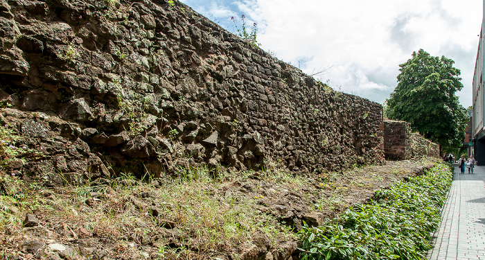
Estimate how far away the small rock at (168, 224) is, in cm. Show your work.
Opposite edges: (157, 222), (175, 225)
Real size ≈ 17.8 cm
Size in the image = √((175 − 157)² + (225 − 222)²) = 18 px
Focal length ≈ 300 px
Distance from the camera = focal length × real size ÷ size in the image = 300 × 17.8 ÷ 18 = 296.7 cm
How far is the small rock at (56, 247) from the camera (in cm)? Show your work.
Opposite edges: (48, 246), (65, 247)
Real size ≈ 12.6 cm
Size in the image = √((65 − 48)² + (247 − 246)²) = 17 px
Distance from the camera = focal length × real size ÷ size in the image = 300 × 12.6 ÷ 17 = 222.4 cm
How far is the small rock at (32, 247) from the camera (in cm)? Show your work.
Opposite edges: (20, 245), (44, 244)
Real size ≈ 15.6 cm
Size in the image = √((44 − 20)² + (245 − 244)²) = 24 px
Distance from the camera = focal length × real size ÷ size in the image = 300 × 15.6 ÷ 24 = 195.0 cm
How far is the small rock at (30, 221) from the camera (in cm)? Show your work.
Opposite edges: (23, 221), (38, 221)
Real size ≈ 11.9 cm
Size in the image = 38 − 23 = 15 px
Distance from the camera = focal length × real size ÷ size in the image = 300 × 11.9 ÷ 15 = 238.0 cm
